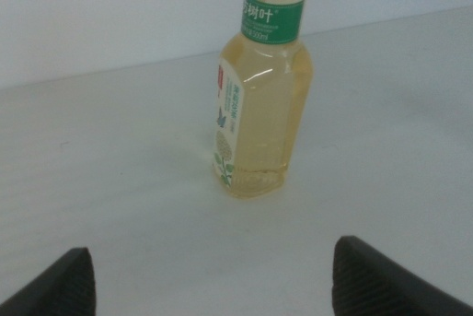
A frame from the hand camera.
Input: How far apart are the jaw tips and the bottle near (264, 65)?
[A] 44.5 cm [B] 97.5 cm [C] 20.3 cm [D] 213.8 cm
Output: C
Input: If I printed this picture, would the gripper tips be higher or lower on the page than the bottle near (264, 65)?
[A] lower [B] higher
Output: A
